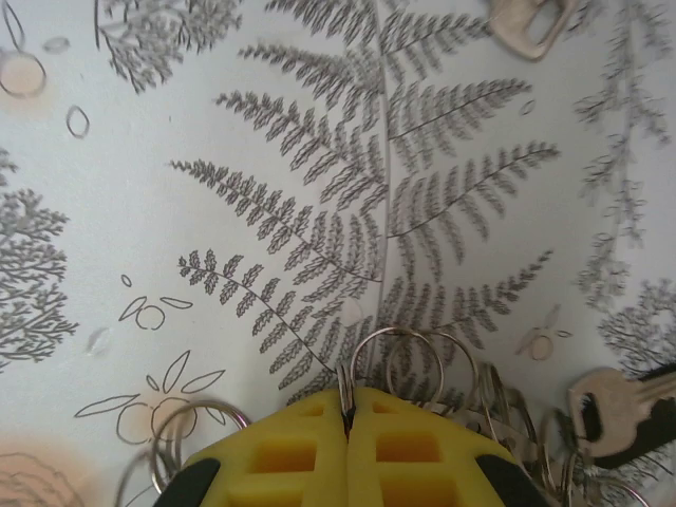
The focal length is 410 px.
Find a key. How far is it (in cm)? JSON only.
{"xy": [623, 400], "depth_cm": 12.5}
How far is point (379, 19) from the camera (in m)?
0.103
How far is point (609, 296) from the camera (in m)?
0.123
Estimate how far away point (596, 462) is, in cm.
12.4
